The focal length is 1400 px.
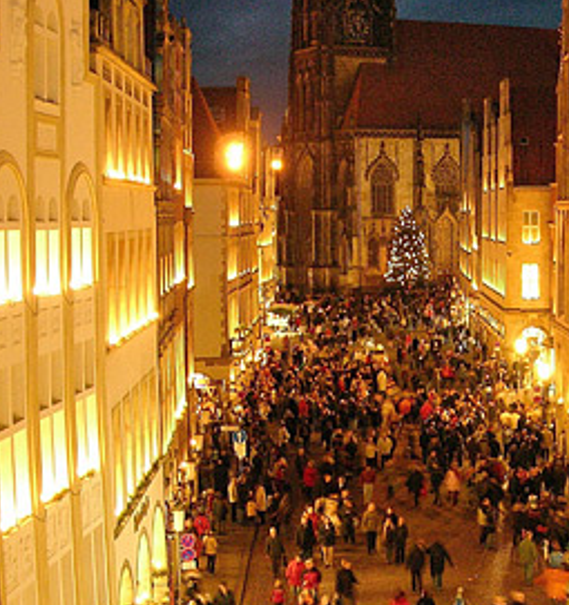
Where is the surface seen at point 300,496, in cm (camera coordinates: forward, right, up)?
(4111, 46, -573)

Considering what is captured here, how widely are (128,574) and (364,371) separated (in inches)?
1286

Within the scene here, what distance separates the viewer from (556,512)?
35201 millimetres

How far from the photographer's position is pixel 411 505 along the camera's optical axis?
3927cm

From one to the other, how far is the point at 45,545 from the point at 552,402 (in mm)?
33675

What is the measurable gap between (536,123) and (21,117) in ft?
156

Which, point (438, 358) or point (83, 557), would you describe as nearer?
point (83, 557)

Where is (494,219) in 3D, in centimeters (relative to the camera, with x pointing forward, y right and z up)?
(6591, 993, 391)

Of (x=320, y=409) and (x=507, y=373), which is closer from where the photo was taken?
(x=320, y=409)

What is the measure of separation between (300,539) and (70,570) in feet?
47.1

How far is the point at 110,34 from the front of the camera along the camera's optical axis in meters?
25.8

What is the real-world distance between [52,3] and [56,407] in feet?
18.4

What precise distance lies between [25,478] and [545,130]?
159ft

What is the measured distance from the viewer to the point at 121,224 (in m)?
26.1

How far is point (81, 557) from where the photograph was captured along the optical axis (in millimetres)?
20622

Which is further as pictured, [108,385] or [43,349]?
[108,385]

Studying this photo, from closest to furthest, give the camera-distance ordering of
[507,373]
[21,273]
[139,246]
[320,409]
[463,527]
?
[21,273] → [139,246] → [463,527] → [320,409] → [507,373]

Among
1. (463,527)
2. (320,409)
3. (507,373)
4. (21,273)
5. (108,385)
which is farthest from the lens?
(507,373)

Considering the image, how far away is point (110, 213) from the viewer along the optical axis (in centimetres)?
2477

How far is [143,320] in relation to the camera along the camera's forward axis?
95.2 ft

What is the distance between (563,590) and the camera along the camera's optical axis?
28.6 meters

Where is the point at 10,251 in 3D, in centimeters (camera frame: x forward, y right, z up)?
(1783, -339, 62)

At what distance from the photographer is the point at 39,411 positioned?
62.1 ft
